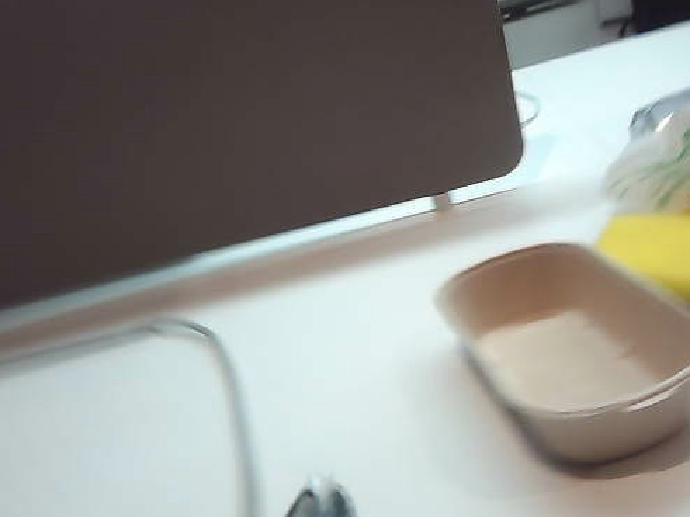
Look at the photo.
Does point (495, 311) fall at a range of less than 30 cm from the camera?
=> no
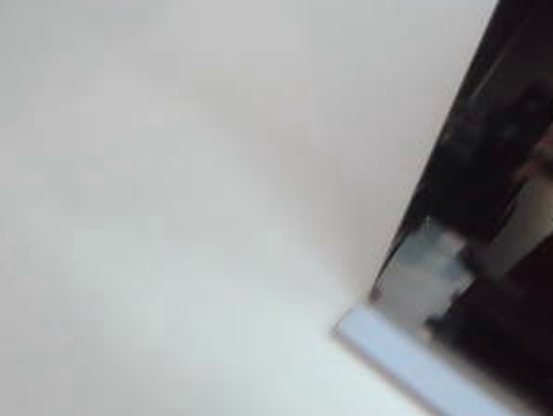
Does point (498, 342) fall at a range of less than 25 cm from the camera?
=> no
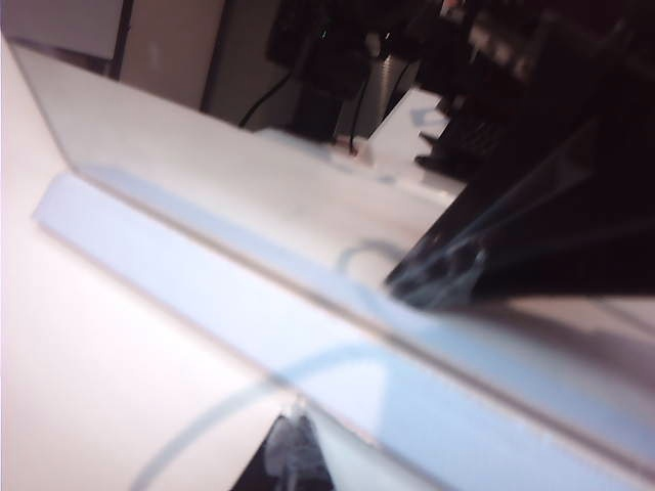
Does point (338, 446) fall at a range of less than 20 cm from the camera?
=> yes
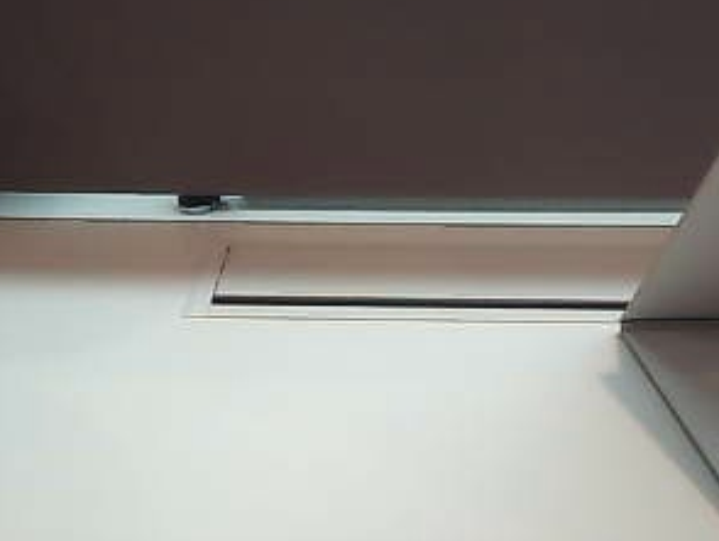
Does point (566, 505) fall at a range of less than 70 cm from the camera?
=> yes
